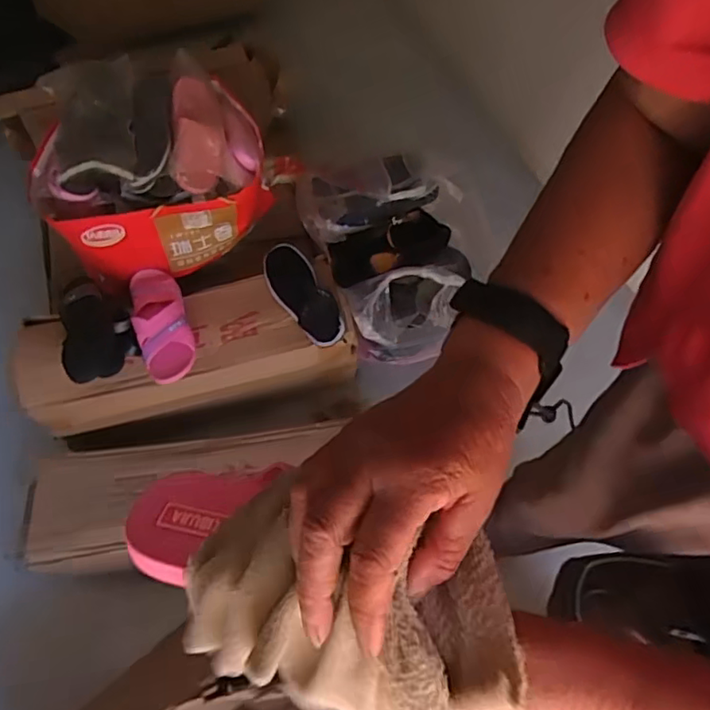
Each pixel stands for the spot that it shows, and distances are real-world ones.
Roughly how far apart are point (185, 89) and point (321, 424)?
67.2cm

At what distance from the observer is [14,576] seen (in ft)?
3.673

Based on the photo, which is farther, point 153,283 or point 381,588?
point 153,283

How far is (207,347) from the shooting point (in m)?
1.079

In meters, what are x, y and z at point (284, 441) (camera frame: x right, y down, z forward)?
(-0.139, 0.162, 1.118)

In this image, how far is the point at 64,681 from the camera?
1051 mm

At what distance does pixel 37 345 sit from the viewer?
96.4 cm

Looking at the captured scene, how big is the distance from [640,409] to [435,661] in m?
0.365

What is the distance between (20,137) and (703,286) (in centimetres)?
147.8

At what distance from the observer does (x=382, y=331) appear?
1145 millimetres

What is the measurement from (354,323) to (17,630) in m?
0.851

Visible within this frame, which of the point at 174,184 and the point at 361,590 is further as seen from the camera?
the point at 174,184

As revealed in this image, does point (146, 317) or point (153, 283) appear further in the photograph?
point (153, 283)

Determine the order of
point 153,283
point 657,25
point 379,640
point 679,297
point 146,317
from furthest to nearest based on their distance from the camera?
point 153,283
point 146,317
point 679,297
point 379,640
point 657,25

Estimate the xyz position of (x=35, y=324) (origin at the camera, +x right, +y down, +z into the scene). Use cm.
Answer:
(-61.3, -5.8, 105.1)

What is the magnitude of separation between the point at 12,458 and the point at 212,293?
2.069 feet

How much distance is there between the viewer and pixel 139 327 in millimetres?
976

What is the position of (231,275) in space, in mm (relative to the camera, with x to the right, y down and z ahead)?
(-286, -186, 1297)

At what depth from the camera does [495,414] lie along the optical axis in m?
0.302

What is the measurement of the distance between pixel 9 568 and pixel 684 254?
4.155 feet

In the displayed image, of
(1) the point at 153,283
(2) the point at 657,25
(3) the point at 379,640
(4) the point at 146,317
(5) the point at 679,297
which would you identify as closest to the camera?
(2) the point at 657,25

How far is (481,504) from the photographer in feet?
0.963

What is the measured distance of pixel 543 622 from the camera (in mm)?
310
